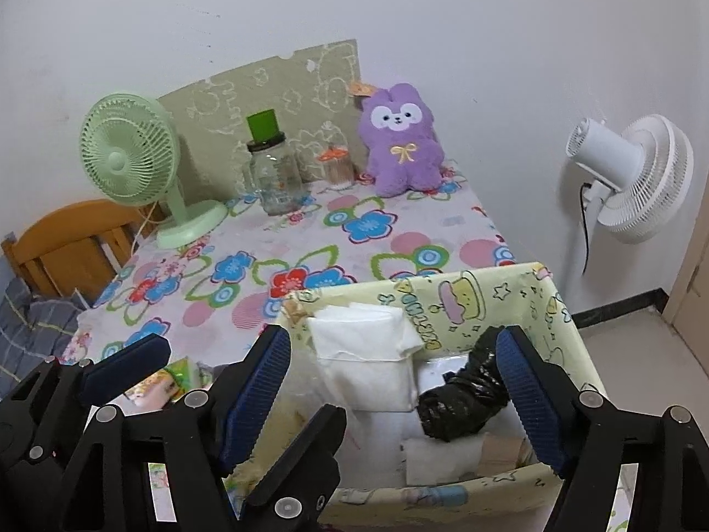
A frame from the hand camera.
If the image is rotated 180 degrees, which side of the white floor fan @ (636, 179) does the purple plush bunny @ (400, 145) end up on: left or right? right
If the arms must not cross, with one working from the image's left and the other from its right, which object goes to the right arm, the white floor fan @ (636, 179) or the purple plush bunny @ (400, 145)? the white floor fan
